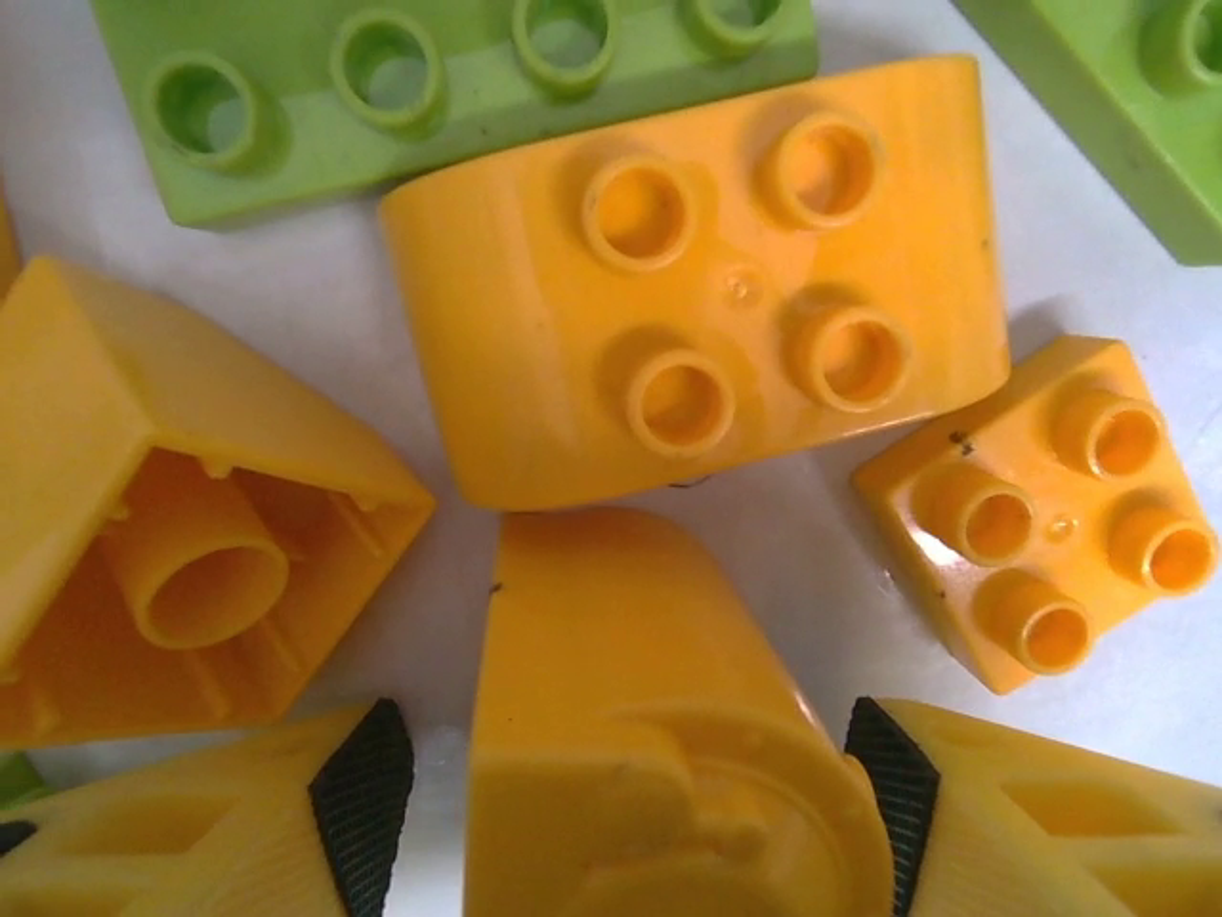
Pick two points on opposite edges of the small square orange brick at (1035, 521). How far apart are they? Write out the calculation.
Actual size: about 3.1 cm
Endpoints: (919, 595), (1169, 437)
Size in pixels = sqrt((1169 - 919)^2 + (595 - 437)^2) = 296 px
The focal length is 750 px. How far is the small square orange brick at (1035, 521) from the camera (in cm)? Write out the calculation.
Distance from the camera = focal length * actual size / size in pixels = 750 * 3.1 / 296 = 7.9 cm
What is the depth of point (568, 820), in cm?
4.7
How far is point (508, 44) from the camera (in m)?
0.067
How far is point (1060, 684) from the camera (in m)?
0.101
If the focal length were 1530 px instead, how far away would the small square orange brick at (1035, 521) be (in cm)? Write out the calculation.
Distance from the camera = focal length * actual size / size in pixels = 1530 * 3.1 / 296 = 16.0 cm
